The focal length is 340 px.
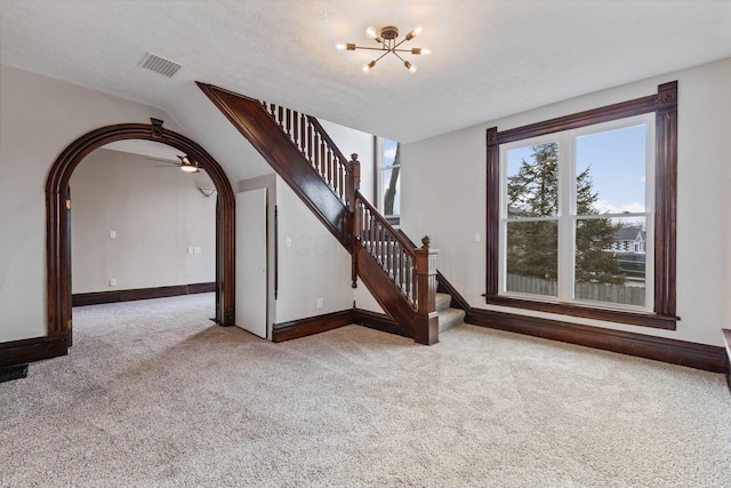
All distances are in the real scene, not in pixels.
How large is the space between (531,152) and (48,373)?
19.0 feet

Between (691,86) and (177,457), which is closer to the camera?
(177,457)

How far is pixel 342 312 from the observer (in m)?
4.79

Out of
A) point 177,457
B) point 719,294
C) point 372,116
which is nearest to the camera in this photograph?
point 177,457

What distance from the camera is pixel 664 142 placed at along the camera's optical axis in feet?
11.1

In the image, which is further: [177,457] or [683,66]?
[683,66]

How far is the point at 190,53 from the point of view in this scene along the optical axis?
115 inches

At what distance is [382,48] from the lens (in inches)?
109

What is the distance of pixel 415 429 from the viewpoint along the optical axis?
2207mm

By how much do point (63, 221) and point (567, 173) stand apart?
18.9 ft

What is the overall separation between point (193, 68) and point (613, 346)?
5.14 meters

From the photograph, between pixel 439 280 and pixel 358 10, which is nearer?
pixel 358 10

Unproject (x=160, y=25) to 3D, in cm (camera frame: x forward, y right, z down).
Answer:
(253, -153, -163)

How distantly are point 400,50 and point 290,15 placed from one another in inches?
34.7

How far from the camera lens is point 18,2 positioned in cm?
230

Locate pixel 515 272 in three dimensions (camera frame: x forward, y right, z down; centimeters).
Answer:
(459, 203, 39)

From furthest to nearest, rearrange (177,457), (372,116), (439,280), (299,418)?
(439,280), (372,116), (299,418), (177,457)

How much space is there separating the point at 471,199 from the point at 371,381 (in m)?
3.07

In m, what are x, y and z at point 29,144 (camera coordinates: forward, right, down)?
(3.41, -3.38, -1.00)

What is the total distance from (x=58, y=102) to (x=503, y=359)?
5.33m

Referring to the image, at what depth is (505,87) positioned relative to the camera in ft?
11.8

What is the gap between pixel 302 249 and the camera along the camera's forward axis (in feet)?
14.4

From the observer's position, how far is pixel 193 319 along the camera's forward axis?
5.19 m
